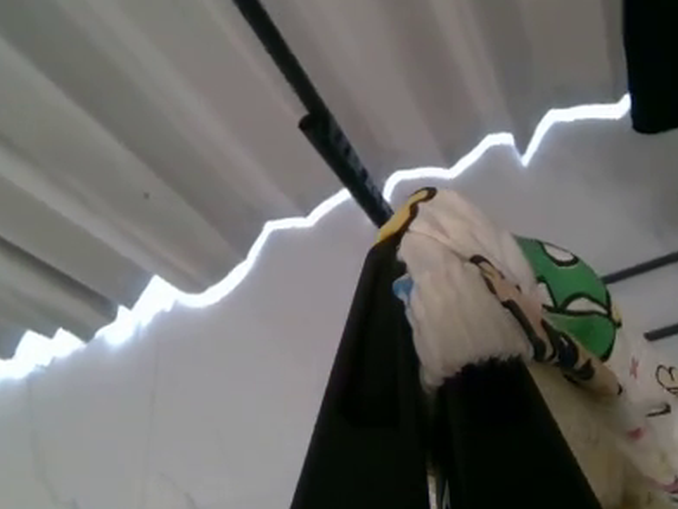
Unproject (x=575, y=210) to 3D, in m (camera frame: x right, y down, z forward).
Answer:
(0.515, -0.097, 1.203)

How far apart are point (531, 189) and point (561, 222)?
108 millimetres

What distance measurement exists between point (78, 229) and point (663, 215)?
1283mm

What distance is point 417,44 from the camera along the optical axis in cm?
115.5

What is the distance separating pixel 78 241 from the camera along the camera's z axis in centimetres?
134.4

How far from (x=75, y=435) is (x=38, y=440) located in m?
0.121

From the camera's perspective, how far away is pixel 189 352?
4.689 feet

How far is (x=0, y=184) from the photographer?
117.1cm

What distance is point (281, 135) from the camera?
129.3 centimetres

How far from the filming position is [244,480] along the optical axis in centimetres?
121.2

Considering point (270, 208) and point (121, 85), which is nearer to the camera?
point (121, 85)

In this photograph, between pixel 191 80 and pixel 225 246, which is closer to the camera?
pixel 191 80

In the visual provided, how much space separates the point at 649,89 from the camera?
0.771 meters

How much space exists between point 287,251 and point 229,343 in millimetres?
272

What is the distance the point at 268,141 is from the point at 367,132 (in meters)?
0.234

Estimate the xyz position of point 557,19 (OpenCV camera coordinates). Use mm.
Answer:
(454, -487, 1147)

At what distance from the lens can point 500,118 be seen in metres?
1.298

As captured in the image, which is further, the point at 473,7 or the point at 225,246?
the point at 225,246

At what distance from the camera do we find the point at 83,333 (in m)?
1.528

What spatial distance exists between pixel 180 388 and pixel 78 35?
0.817 meters

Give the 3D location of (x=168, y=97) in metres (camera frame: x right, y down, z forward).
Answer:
(-0.349, -0.321, 1.167)
